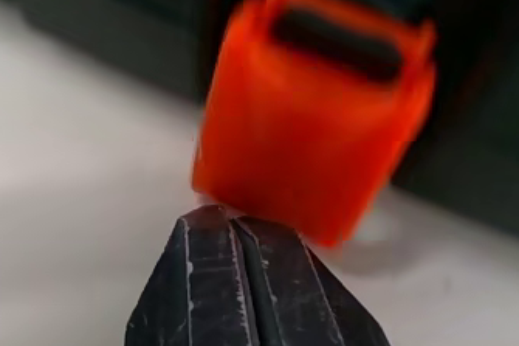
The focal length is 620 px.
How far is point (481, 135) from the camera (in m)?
0.086
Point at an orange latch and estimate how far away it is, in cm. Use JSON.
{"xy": [323, 87], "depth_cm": 7.8}
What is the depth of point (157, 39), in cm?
9.8
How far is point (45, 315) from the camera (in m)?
0.100
